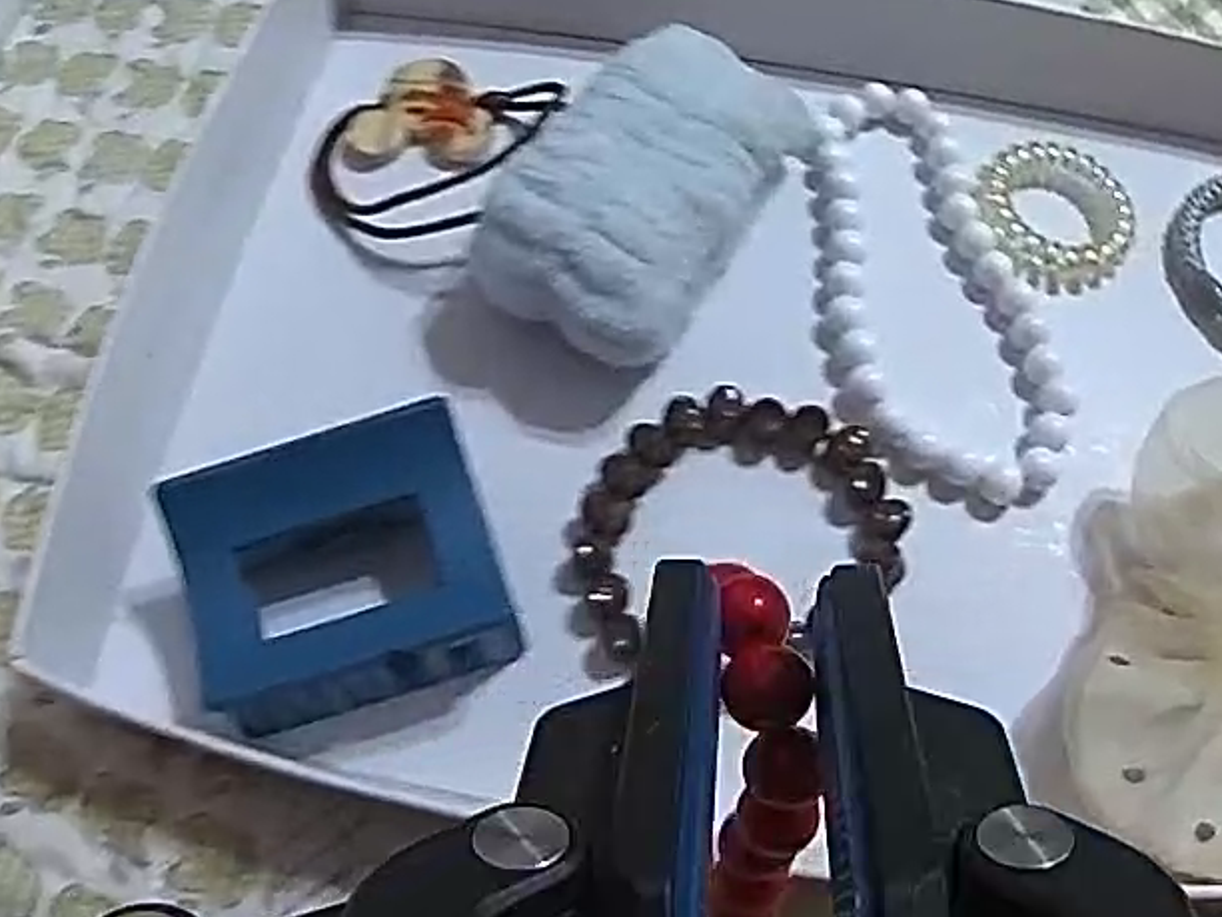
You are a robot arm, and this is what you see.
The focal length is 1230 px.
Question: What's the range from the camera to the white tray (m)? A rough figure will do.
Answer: 0.28 m.

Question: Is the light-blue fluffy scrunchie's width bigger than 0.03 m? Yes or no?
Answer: Yes.

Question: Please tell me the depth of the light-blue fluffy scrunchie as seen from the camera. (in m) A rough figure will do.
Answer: 0.26 m.

